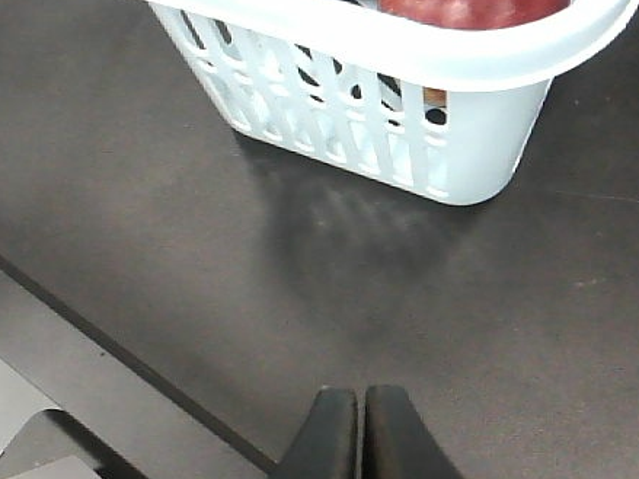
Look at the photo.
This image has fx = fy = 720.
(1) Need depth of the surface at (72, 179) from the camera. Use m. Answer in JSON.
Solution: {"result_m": 0.373}
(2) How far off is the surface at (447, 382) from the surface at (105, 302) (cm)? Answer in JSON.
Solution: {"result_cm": 16.3}
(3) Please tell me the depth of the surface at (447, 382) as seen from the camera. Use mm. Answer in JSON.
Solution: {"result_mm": 313}
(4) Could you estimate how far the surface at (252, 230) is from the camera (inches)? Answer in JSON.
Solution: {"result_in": 13.9}
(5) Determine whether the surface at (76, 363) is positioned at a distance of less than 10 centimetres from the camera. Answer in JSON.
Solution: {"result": false}
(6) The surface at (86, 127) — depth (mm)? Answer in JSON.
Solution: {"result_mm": 387}
